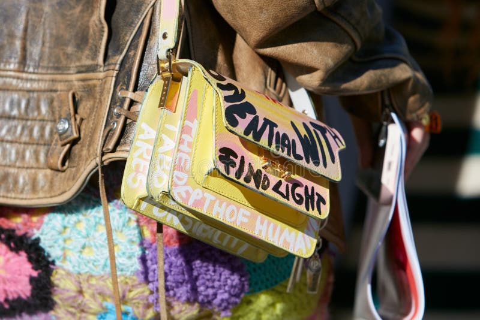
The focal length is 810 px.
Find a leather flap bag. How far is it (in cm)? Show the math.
Pixel: (234, 162)
Opposite edges: (140, 117), (327, 205)
Size in the image = sqrt((327 - 140)^2 + (205 - 117)^2) = 207 px
Actual size: about 21.0 cm
Depth = focal length * actual size / size in the image = 810 * 21.0 / 207 = 82.2 cm
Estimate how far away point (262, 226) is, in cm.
82.5
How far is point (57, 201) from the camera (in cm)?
88.1
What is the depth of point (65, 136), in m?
0.89
